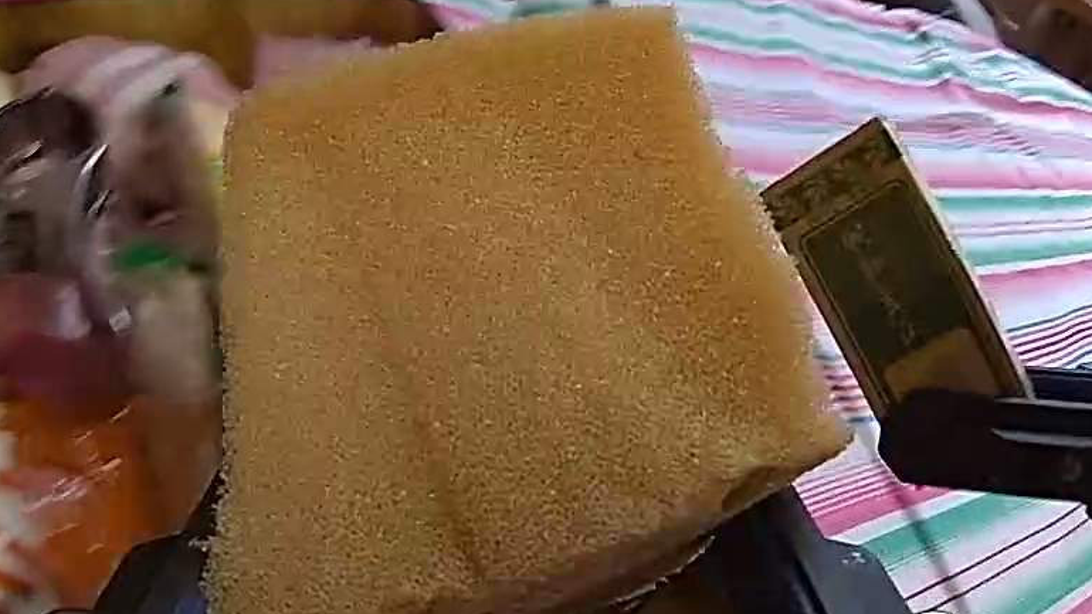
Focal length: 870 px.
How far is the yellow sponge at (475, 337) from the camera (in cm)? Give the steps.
Physical size: about 6.8 cm
Edges: (225, 405), (785, 255)
Size in the image = sqrt((785 - 225)^2 + (405 - 255)^2) = 580 px
Depth = focal length * physical size / size in the image = 870 * 6.8 / 580 = 10.2 cm
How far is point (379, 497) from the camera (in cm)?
8.7
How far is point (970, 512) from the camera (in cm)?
28.8
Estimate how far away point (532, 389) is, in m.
0.093
